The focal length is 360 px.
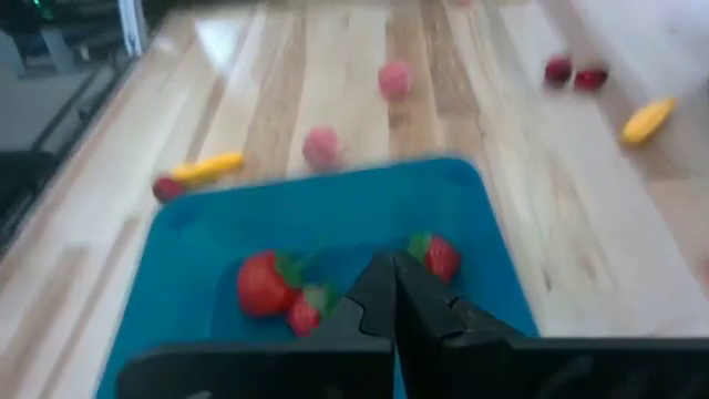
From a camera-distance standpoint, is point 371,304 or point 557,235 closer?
point 371,304

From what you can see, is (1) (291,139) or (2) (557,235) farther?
(1) (291,139)

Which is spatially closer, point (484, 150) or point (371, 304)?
point (371, 304)

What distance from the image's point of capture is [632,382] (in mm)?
35

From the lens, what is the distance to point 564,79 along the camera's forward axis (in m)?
0.316

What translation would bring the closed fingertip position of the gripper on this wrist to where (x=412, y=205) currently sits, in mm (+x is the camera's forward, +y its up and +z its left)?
(118, 16, -25)

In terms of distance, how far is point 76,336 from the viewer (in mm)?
239

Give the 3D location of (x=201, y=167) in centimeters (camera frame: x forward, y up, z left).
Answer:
(30.2, 2.8, 13.0)

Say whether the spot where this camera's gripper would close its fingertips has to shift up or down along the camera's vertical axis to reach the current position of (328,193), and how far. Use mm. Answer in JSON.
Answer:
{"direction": "up", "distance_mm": 23}

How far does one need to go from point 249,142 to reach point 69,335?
19.6 cm

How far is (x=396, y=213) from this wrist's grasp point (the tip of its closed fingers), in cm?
12.3

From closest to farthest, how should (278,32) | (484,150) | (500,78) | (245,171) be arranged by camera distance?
(484,150) < (245,171) < (500,78) < (278,32)

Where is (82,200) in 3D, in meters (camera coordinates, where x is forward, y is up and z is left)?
(0.316, 0.001, 0.243)

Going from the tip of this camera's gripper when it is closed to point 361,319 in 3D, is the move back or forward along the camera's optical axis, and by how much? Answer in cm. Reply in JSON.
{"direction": "back", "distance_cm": 4.5}

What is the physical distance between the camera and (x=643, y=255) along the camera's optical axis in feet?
0.720

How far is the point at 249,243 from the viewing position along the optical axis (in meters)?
0.240

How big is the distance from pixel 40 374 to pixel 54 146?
0.239 m

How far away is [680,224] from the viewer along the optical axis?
22.8 centimetres

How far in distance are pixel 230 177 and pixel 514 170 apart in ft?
0.757

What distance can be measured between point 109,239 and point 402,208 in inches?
9.29

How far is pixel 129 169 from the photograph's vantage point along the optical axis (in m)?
0.333

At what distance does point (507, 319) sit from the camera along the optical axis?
6.72 inches

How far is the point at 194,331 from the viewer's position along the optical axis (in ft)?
0.712

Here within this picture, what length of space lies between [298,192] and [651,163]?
10.01 inches

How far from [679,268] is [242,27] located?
50.6 centimetres

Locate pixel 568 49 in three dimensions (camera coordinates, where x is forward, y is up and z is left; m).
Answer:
(0.350, 0.149, -0.209)

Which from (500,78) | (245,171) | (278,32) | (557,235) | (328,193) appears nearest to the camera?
(328,193)
